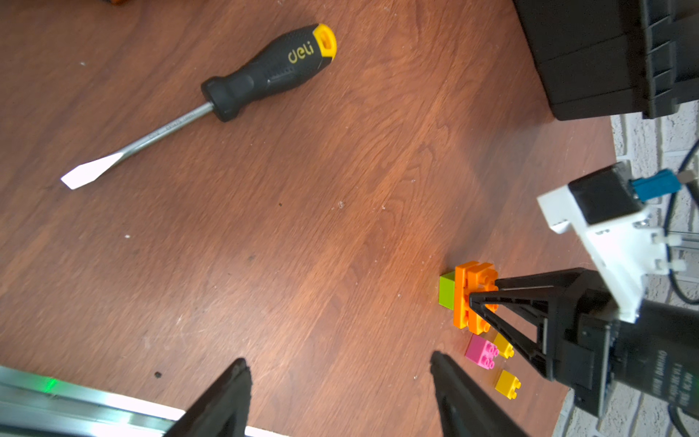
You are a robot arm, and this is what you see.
Which would be closer to the fingertips, the short green brick or the screwdriver? The closer one is the screwdriver.
